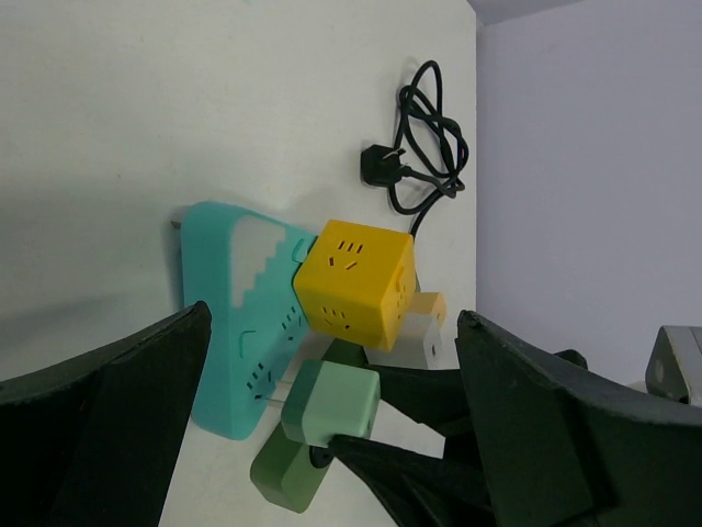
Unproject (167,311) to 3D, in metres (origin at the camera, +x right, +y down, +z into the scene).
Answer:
(-0.101, 0.025, 0.236)

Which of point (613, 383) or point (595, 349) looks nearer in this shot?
point (613, 383)

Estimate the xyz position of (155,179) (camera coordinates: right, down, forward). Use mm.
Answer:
(-103, -46, 227)

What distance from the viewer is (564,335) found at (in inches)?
29.61

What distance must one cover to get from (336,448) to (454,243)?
1.549ft

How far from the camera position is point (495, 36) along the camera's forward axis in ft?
2.458

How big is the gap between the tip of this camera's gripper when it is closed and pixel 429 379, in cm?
11.1

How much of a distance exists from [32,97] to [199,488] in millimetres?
225

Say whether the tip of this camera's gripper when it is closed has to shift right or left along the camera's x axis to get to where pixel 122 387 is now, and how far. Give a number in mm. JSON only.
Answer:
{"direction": "left", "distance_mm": 43}

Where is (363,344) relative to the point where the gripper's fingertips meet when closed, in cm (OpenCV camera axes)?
(1.5, 3.4, 13.7)

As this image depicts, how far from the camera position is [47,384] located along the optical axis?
7.9cm

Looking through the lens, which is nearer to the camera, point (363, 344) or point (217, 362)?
point (217, 362)

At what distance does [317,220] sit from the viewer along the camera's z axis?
0.350 m

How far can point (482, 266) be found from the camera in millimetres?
814

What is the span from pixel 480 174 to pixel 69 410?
0.800m

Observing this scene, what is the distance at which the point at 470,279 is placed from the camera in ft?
2.332

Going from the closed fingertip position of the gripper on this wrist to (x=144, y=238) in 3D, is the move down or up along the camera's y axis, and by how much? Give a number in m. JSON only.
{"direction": "up", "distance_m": 0.032}

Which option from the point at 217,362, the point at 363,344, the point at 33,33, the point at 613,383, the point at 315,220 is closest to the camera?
the point at 613,383

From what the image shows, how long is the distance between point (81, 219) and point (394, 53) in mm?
367

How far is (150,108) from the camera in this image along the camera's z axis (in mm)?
222

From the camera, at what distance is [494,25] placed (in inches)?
29.42

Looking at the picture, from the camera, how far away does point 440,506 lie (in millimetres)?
207

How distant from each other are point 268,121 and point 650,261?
0.654 meters

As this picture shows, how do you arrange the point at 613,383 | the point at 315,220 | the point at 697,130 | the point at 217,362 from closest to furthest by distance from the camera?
1. the point at 613,383
2. the point at 217,362
3. the point at 315,220
4. the point at 697,130

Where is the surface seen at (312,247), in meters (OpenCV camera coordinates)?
(-0.024, -0.012, 0.279)

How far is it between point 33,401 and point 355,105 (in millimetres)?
369
